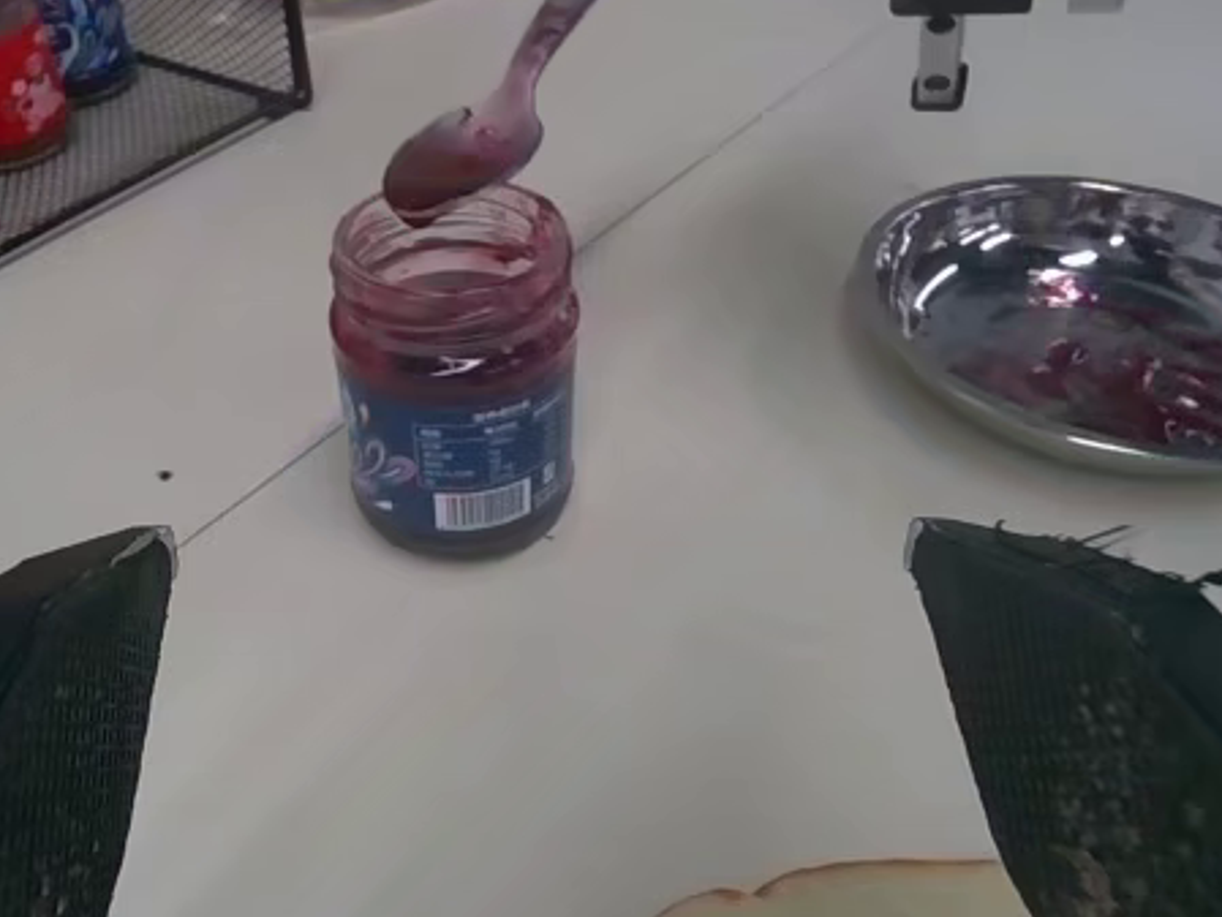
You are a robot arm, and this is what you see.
* **the jam @ 458,363 physical width (cm):** 5.4
* **physical length of the jam @ 458,363 (cm):** 8.4
